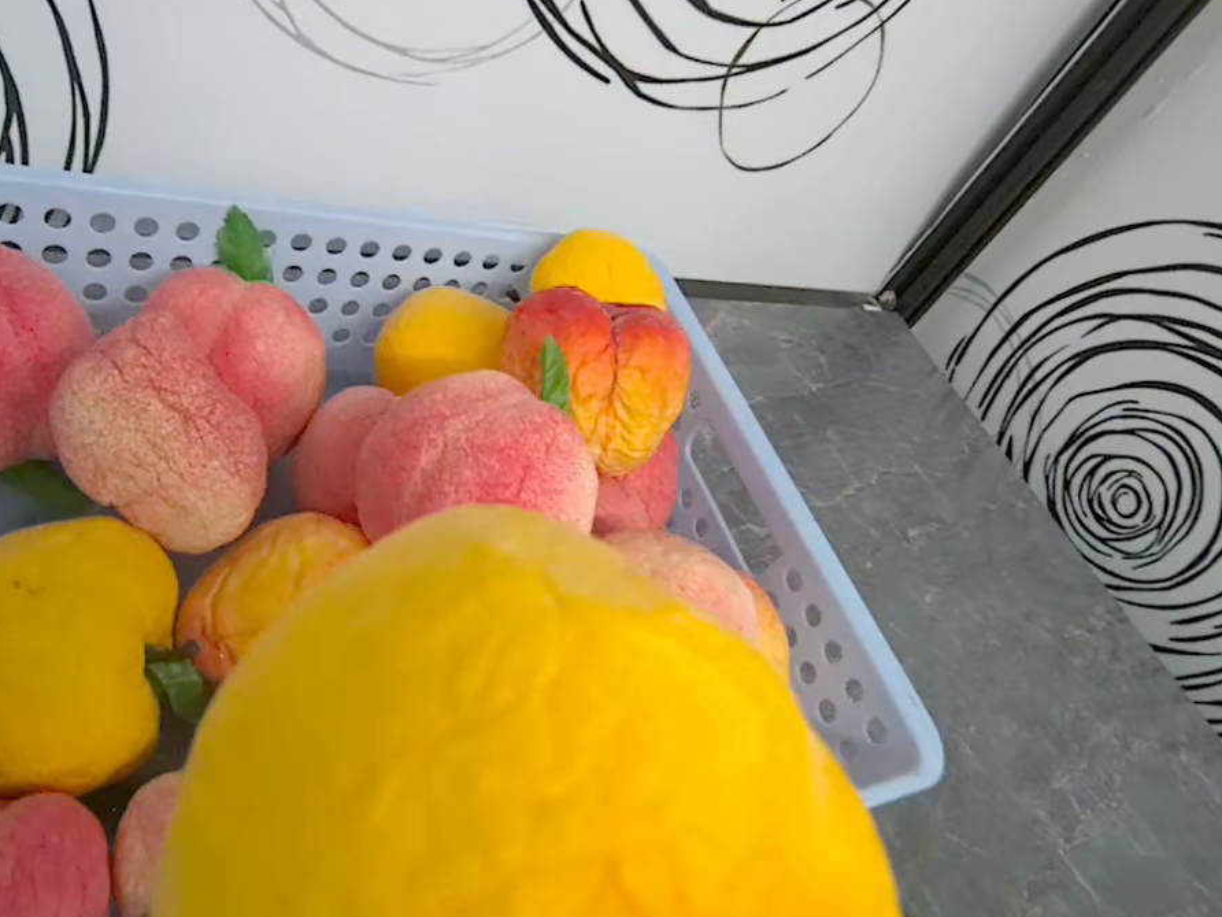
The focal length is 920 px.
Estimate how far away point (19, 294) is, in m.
0.292
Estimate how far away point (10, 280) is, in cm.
29.1
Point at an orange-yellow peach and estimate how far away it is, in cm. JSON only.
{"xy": [626, 346], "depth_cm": 32.3}
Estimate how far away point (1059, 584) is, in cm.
57.1
